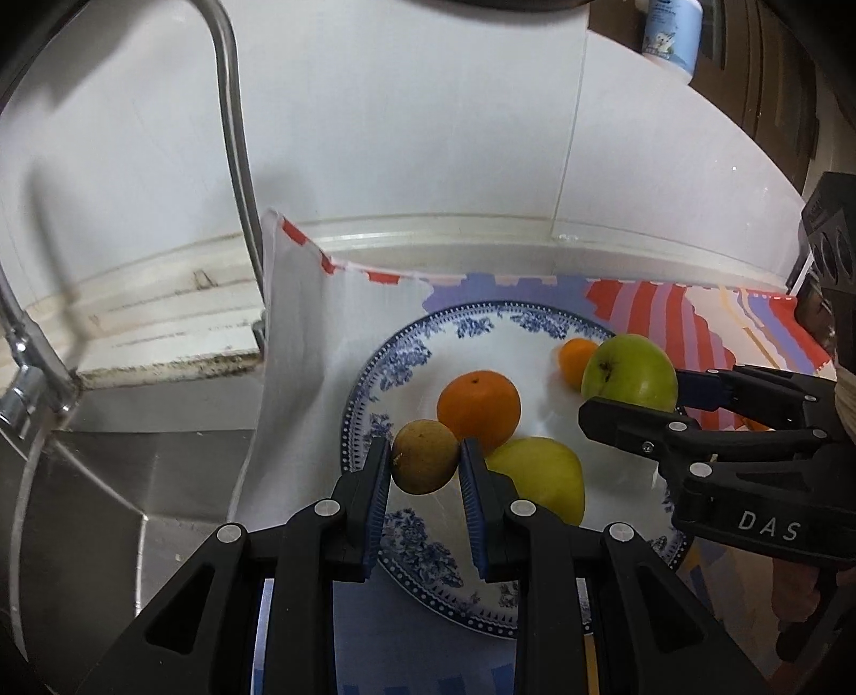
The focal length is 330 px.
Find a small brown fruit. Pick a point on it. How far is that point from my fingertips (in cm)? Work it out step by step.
Where the fingertips would meet: at (423, 449), depth ≈ 13.1 cm
Small brown fruit: at (423, 457), depth ≈ 11.0 cm
Ahead = object depth - fingertip depth = 11.0 - 13.1 = -2.1 cm
Right of the fingertips ≈ 0.0 cm
Down from the fingertips ≈ -0.2 cm
Straight-line distance = √(ahead² + right² + down²) = √((-2.1)² + 0.0² + (-0.2)²) = 2.1 cm
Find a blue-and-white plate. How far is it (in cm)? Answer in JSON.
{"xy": [418, 550], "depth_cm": 12.4}
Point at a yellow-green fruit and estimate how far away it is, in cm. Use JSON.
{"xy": [541, 475], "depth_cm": 11.1}
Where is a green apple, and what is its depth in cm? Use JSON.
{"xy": [630, 372], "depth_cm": 12.1}
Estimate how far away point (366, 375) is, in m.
0.187
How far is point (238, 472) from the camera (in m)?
0.172
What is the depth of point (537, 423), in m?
0.182
